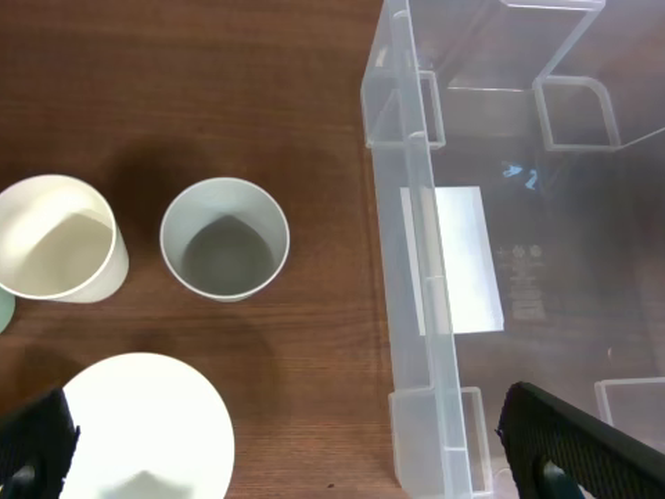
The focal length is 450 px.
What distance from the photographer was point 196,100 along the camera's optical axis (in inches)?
15.06

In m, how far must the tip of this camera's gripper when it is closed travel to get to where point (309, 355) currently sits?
0.252

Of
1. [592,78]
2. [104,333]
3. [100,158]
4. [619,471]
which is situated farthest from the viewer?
[592,78]

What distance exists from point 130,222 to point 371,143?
0.209m

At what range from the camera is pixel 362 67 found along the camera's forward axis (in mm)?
424

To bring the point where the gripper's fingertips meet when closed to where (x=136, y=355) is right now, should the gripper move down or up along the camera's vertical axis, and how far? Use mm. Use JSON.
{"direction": "down", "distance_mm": 33}

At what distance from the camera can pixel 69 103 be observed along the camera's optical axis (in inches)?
14.18

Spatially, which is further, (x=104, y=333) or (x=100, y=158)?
(x=100, y=158)

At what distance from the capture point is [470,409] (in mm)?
356

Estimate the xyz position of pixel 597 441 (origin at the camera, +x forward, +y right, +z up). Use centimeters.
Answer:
(7.2, 4.0, -2.9)

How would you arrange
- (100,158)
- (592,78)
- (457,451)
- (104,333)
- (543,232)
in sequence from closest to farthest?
(457,451) → (104,333) → (100,158) → (543,232) → (592,78)

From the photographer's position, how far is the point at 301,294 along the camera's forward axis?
0.354 m

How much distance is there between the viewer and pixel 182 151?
36.7cm

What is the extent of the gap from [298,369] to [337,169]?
0.169 meters

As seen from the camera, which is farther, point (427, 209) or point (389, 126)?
point (389, 126)

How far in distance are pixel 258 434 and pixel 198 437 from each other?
44 millimetres

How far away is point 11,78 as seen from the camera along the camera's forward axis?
1.169ft

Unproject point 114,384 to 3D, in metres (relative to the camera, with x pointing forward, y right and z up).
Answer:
(0.281, -0.143, -0.088)

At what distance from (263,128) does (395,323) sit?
0.650 ft

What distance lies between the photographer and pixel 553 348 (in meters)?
0.382

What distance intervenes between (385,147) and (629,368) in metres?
0.272

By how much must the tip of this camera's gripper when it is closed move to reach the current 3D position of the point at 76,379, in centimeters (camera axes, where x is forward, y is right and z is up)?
(17.1, -15.0, -4.7)

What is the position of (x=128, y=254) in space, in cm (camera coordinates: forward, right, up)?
(33.6, -15.9, -0.4)

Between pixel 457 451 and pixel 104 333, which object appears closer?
pixel 457 451

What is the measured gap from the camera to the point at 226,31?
40.8 cm

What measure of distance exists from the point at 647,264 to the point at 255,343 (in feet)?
1.152

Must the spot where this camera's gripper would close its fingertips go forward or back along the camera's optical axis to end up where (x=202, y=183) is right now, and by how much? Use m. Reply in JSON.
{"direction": "forward", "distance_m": 0.178}
